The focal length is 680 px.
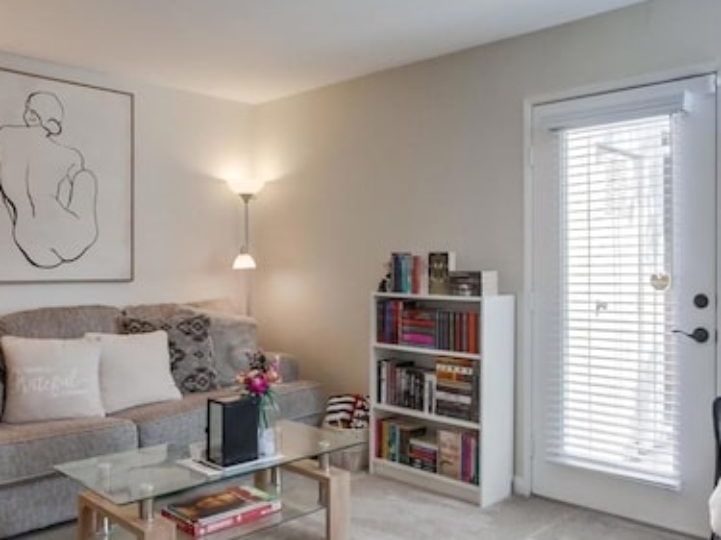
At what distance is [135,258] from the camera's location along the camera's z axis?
449 centimetres

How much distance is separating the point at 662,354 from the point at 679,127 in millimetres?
997

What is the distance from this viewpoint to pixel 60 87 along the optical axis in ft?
13.7

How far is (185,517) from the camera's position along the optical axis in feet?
8.38

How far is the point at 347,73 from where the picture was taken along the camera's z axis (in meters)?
4.27

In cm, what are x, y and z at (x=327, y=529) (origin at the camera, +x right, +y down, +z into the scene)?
(-13, 107, 279)

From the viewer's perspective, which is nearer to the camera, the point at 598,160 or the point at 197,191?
the point at 598,160

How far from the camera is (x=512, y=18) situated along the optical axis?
3.27m

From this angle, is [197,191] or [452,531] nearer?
[452,531]

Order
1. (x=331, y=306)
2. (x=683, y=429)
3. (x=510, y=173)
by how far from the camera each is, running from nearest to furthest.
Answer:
(x=683, y=429), (x=510, y=173), (x=331, y=306)

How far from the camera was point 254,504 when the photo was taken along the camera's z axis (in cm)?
266

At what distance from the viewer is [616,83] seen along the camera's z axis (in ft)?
10.2

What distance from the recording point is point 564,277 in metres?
3.29

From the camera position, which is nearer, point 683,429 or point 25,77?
point 683,429

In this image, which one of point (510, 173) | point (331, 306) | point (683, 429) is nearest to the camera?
point (683, 429)

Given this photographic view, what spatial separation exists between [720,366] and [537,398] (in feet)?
3.03

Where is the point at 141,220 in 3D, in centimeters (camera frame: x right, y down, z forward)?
(-140, -32, 451)

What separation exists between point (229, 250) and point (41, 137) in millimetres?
1418

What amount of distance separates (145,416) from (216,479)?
1.09 meters

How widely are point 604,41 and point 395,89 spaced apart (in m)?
1.33

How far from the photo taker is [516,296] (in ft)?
11.4

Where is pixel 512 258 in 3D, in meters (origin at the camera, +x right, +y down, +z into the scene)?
(0.80, -0.06, 3.50)

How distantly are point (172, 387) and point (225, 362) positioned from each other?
479 mm
